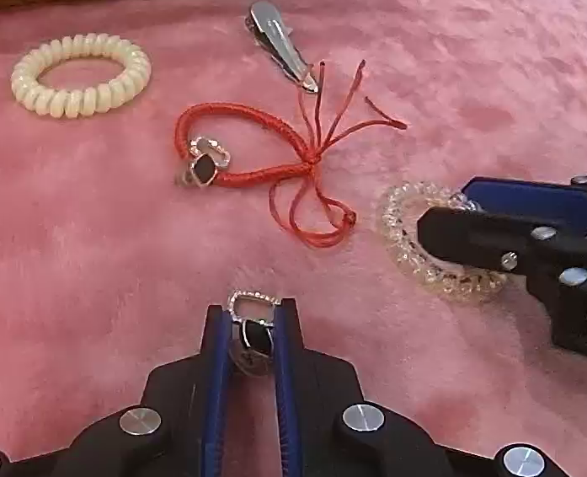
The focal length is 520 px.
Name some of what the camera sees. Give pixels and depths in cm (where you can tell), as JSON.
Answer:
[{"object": "small silver earring", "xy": [253, 332], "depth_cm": 13.1}, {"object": "red cord bracelet", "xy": [265, 162]}, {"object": "cream coil bracelet", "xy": [80, 75]}]

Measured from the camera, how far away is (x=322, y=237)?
16.2cm

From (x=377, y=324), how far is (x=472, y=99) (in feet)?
0.500

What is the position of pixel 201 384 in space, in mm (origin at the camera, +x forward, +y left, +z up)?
(92, 16, -27)

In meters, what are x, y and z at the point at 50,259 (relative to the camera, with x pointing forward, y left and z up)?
(0.131, 0.066, -0.007)

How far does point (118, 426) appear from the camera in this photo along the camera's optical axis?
76mm

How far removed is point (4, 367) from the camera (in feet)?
0.356

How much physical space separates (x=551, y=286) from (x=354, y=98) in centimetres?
12.8

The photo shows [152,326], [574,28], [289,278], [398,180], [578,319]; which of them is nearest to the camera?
[578,319]

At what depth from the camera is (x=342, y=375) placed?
9.6cm

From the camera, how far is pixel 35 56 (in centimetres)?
17.9

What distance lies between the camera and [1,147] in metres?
0.150

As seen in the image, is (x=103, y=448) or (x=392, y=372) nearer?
(x=103, y=448)

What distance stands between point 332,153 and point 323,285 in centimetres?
6.0

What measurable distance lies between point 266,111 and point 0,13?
0.452 ft

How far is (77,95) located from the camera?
0.542 feet

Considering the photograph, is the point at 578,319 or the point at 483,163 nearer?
the point at 578,319

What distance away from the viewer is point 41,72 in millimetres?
178
